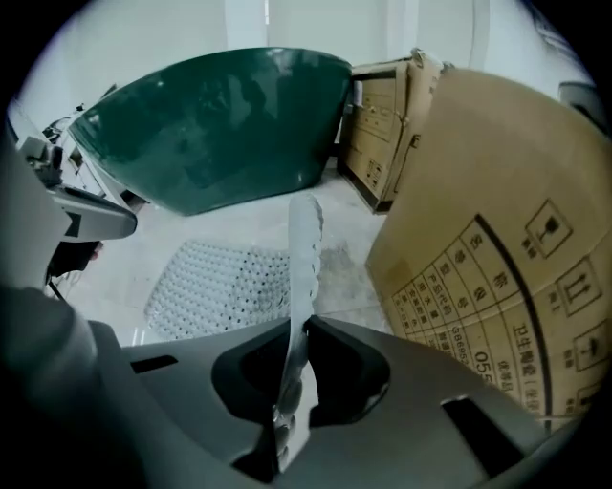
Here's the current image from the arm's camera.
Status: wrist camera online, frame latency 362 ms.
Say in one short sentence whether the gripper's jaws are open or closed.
The gripper is closed on a thin, pale object.
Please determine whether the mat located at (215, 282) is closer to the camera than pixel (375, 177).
Yes.
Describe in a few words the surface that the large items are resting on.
A pale, shiny floor.
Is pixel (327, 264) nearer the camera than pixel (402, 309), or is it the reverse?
Pixel (402, 309).
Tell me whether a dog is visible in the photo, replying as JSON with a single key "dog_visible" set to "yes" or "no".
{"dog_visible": "no"}
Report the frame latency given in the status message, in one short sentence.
The frame latency is 362 ms.
